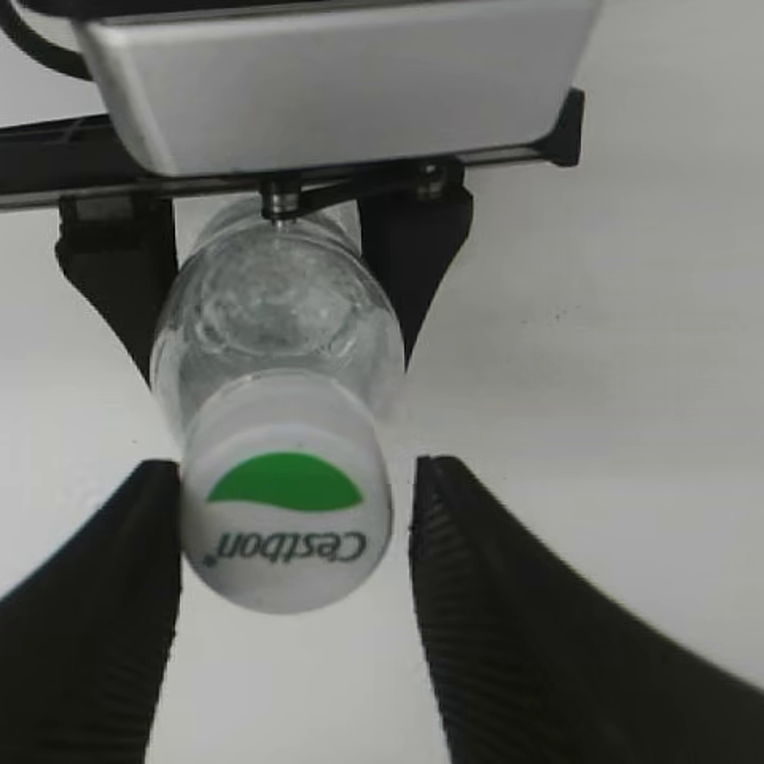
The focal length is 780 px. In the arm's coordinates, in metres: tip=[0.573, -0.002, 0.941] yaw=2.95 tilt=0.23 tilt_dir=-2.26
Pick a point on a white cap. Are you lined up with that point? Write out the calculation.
White cap: pixel (285, 516)
Going straight down, the gripper lands at: (301, 517)
Offset right in the image ≈ -0.003 m
Offset up in the image ≈ 0.006 m
Image right, in the arm's axes = (cos(yaw), sin(yaw)) = (cos(2.95), sin(2.95)) = (-0.982, 0.190)
Image up, in the arm's axes = (-sin(yaw), cos(yaw)) = (-0.190, -0.982)
Move = offset right * image right + offset up * image up = -0.003 * (-0.982, 0.190) + 0.006 * (-0.190, -0.982) = (0.002, -0.006) m
Goal = tip + move = (0.573, -0.002) + (0.002, -0.006) = (0.575, -0.008) m
Length of the move = sqrt(0.002^2 + (-0.006)^2) = 0.006 m
Lined up (within 0.02 m)? 0.006 < 0.02, so yes
